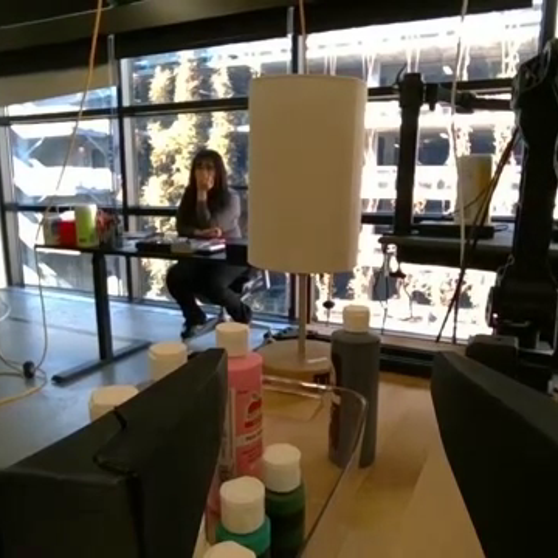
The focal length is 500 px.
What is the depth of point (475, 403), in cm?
8.6
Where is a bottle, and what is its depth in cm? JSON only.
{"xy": [355, 341], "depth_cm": 48.4}
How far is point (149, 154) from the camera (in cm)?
389.5
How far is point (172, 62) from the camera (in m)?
3.678
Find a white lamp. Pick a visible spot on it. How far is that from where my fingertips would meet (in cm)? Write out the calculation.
Where the fingertips would meet: at (328, 371), depth ≈ 11.0 cm
White lamp: at (306, 107), depth ≈ 60.7 cm
Ahead = object depth - fingertip depth = 60.7 - 11.0 = 49.7 cm
Right of the fingertips ≈ 1.9 cm
Down from the fingertips ≈ -23.3 cm
Total distance = √(ahead² + right² + down²) = √(49.7² + 1.9² + (-23.3)²) = 54.9 cm
